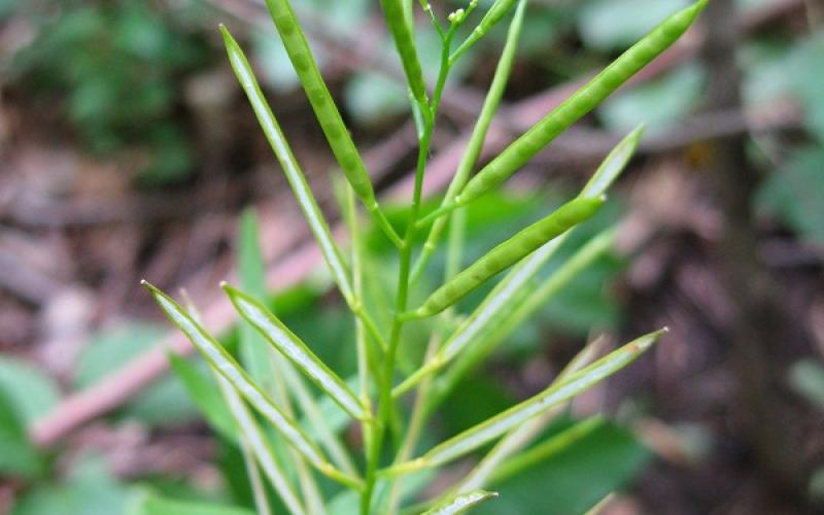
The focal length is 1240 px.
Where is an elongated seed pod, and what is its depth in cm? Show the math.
Position in the image: (528, 408)
Endpoints: (384, 476), (666, 330)
Size in the image = √((666 - 384)² + (476 - 330)²) = 318 px
Actual size ≈ 2.6 cm
Depth = focal length × actual size / size in the image = 1240 × 2.6 / 318 = 10.1 cm
